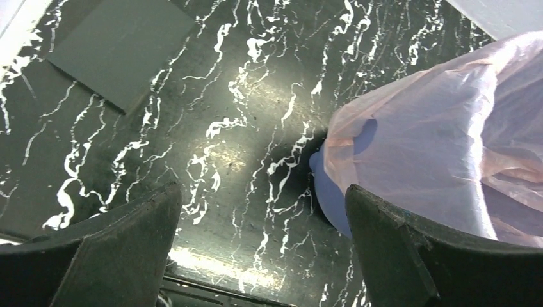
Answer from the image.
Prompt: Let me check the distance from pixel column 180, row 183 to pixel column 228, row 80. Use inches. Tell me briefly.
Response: The real-world distance between pixel column 180, row 183 and pixel column 228, row 80 is approximately 6.6 in.

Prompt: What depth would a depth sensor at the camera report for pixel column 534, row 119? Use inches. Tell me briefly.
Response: The z-distance from the camera to pixel column 534, row 119 is 11.9 in.

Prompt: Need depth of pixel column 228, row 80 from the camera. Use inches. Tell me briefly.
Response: Looking through the camera, pixel column 228, row 80 is about 16.5 in away.

